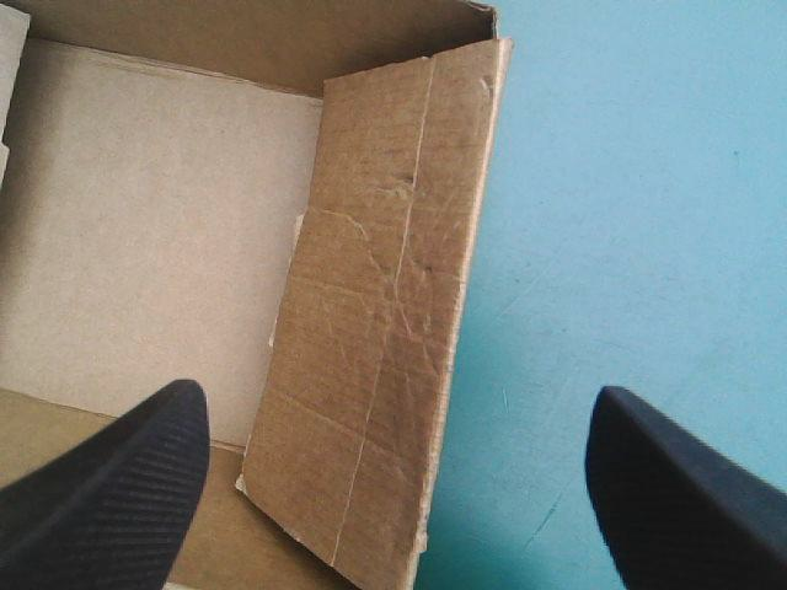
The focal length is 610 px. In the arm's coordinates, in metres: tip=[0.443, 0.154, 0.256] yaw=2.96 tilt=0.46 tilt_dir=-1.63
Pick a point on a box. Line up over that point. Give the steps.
Box: pixel (241, 196)
Going straight down, the gripper lands at: (414, 368)
Gap right in the picture ≈ -0.085 m
Gap up in the picture ≈ 0.082 m
Picture right, in the arm's axes = (cos(yaw), sin(yaw)) = (cos(2.96), sin(2.96)) = (-0.984, 0.181)
Picture up, in the arm's axes = (-sin(yaw), cos(yaw)) = (-0.181, -0.984)
Move = gap right × picture right + gap up × picture up = -0.085 × (-0.984, 0.181) + 0.082 × (-0.181, -0.984) = (0.069, -0.096) m
Target = tip + move = (0.443, 0.154) + (0.069, -0.096) = (0.512, 0.058) m
Length of the move = √(0.069² + (-0.096)²) = 0.118 m
Lined up before moving (within 0.02 m)? 0.118 ≥ 0.02, so no
